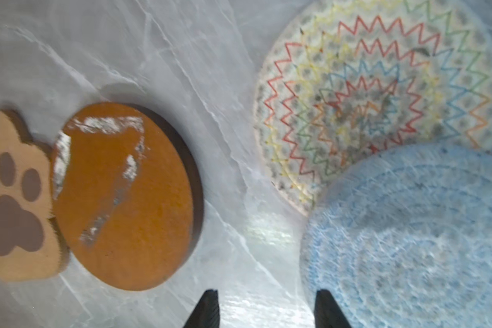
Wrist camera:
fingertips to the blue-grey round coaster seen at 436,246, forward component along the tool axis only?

Still 2.1 cm.

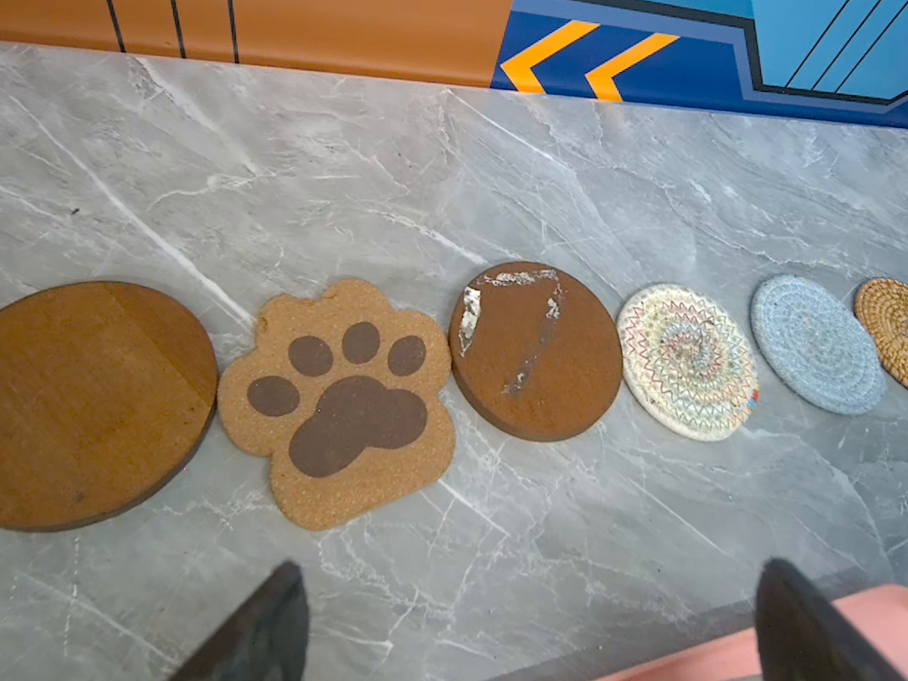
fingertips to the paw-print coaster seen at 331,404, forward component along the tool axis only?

Still 17.2 cm.

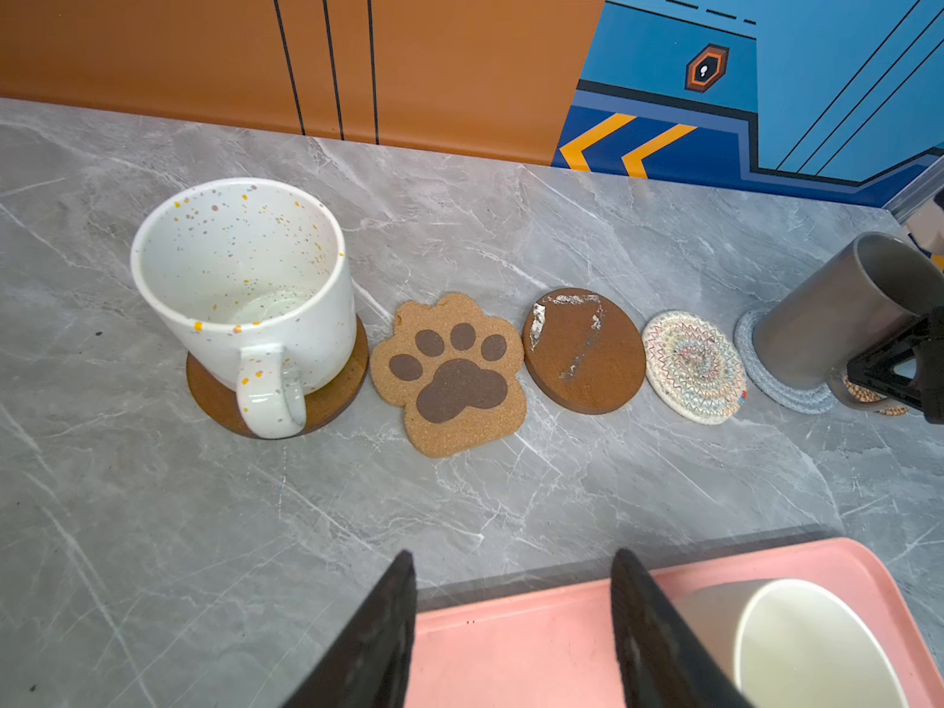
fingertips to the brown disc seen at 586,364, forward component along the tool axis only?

Still 22.2 cm.

